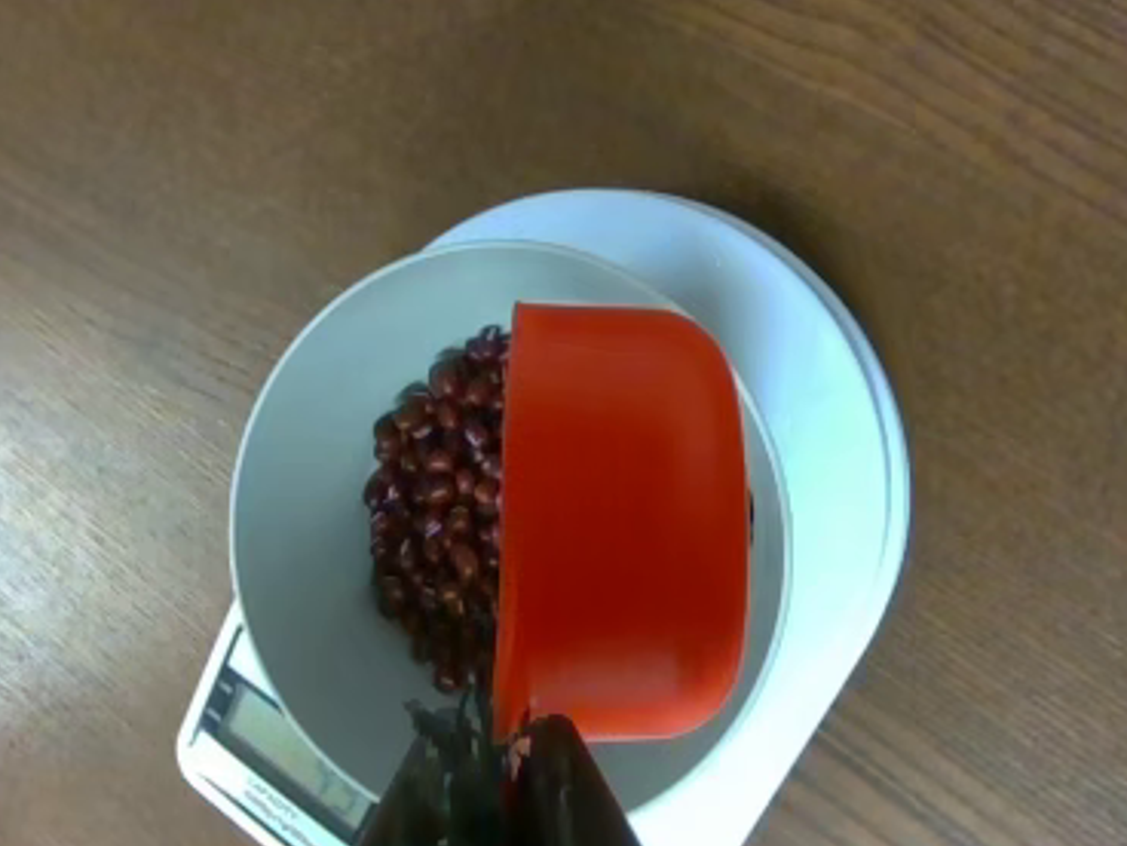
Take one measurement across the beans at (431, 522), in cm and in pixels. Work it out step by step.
Real size ~ 7.4 cm
Opposite edges: (427, 663), (436, 359)
Apparent size = sqrt((436 - 427)**2 + (663 - 359)**2) = 304 px
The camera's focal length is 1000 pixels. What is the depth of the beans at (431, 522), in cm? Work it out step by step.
Depth = focal length * real size / apparent size = 1000 * 7.4 / 304 = 24.3 cm
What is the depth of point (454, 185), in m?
0.296
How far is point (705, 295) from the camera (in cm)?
23.1
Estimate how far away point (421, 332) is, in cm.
23.2
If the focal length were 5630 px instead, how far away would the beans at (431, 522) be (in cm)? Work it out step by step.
Depth = focal length * real size / apparent size = 5630 * 7.4 / 304 = 137.0 cm
